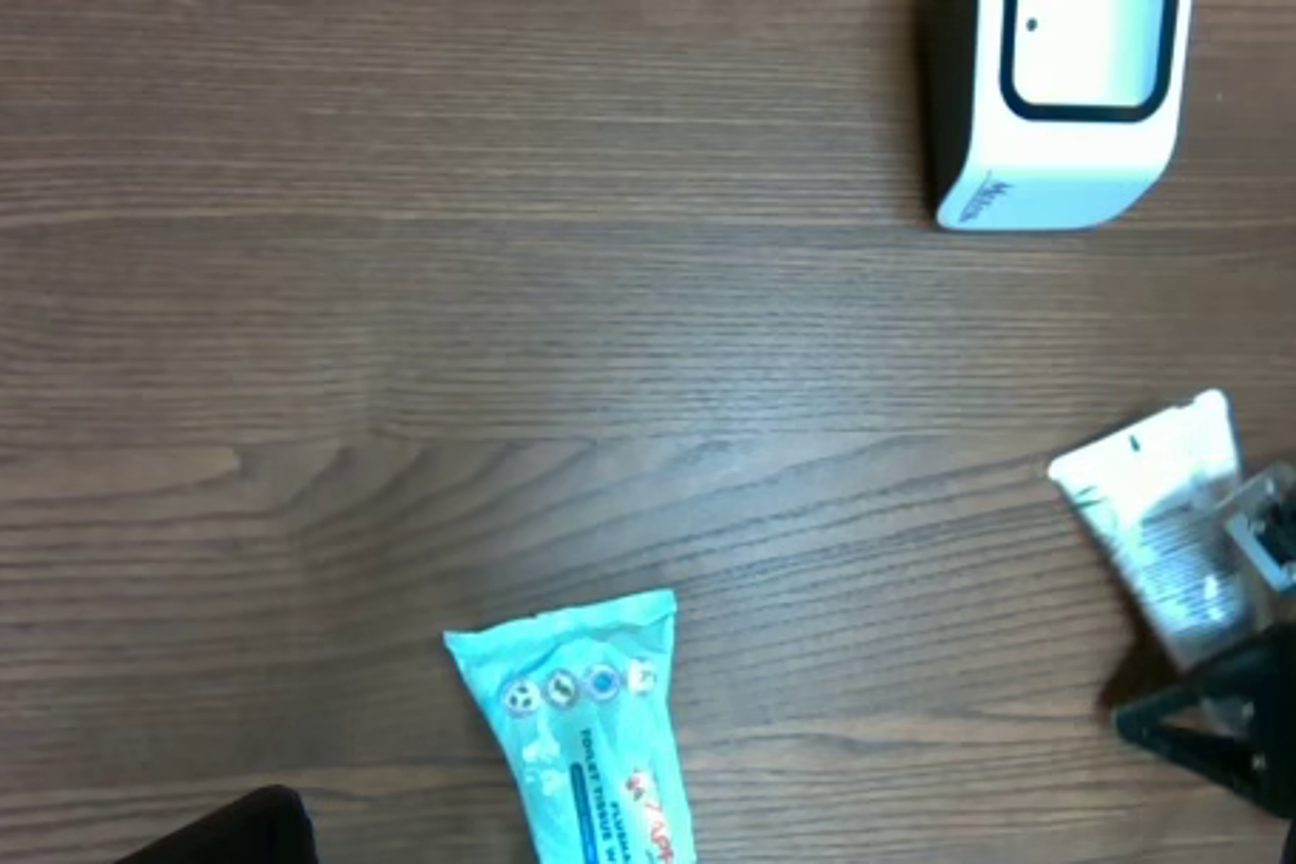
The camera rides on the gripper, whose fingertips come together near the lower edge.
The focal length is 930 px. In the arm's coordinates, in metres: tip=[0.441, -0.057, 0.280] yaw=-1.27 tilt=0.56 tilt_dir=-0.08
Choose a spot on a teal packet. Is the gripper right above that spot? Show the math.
Teal packet: at (567, 669)
Going straight down, the gripper lands at: (622, 641)
Offset right in the image ~ -0.020 m
Offset up in the image ~ -0.011 m
Image right, in the arm's axes = (cos(yaw), sin(yaw)) = (cos(-1.27), sin(-1.27)) = (0.296, -0.955)
Image up, in the arm's axes = (-sin(yaw), cos(yaw)) = (0.955, 0.296)
Move = offset right * image right + offset up * image up = -0.020 * (0.296, -0.955) + (-0.011) * (0.955, 0.296) = (-0.016, 0.016) m
Target = tip + move = (0.441, -0.057) + (-0.016, 0.016) = (0.425, -0.041) m
Distance to move = sqrt((-0.016)**2 + 0.016**2) = 0.023 m
Lined up (within 0.02 m)? 0.023 >= 0.02, so no
